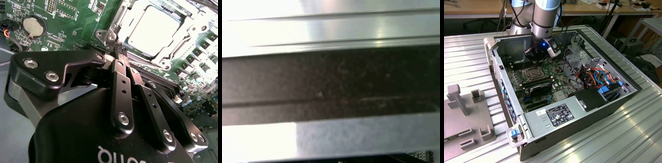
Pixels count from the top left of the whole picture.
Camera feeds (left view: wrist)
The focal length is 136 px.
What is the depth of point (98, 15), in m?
0.14
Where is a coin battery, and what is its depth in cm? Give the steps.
Pixel: (32, 27)
Edge pixels: (24, 30), (43, 21)
Size in the image = √((43 − 24)² + (30 − 21)²) = 21 px
Physical size ≈ 2.3 cm
Distance = focal length × physical size / size in the image = 136 × 2.3 / 21 = 14.9 cm
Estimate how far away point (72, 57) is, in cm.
9.9
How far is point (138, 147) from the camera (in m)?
0.07
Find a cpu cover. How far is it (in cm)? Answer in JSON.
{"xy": [187, 37], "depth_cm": 14.4}
